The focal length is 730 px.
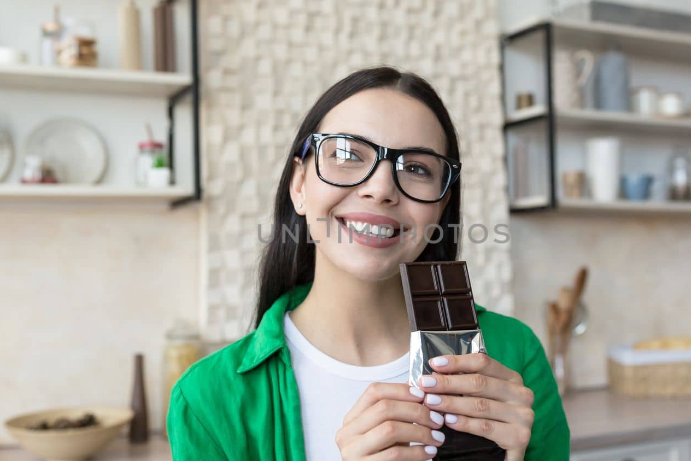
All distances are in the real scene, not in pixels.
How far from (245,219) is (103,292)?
1.54ft

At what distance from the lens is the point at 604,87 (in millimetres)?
2682

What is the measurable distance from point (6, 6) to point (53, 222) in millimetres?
621

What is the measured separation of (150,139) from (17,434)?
894 mm

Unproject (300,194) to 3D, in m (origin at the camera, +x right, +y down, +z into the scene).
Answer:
(-0.07, -0.06, 1.20)

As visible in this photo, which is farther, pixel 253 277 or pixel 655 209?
pixel 655 209

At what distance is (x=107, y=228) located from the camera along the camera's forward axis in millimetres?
2194

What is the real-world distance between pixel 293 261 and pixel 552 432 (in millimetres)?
526

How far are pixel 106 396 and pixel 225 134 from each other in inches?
33.7

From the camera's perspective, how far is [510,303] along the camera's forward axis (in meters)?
2.55

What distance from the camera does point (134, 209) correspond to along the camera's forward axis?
222cm

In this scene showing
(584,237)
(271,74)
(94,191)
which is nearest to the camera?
(94,191)

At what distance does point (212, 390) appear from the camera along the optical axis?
42.3 inches

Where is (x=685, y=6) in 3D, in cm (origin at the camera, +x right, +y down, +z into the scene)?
(147, -97, 307)

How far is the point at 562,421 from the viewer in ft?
3.97

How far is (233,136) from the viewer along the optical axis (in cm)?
226

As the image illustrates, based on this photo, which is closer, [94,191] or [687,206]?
[94,191]

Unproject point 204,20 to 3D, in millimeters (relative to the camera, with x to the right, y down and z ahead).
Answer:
(-432, -645, 2259)

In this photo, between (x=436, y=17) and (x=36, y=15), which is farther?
(x=436, y=17)

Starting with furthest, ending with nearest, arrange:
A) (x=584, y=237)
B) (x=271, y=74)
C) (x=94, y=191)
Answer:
(x=584, y=237) > (x=271, y=74) > (x=94, y=191)

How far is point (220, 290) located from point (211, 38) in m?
0.77

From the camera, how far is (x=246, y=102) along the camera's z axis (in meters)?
2.29

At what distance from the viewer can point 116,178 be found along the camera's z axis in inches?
86.6
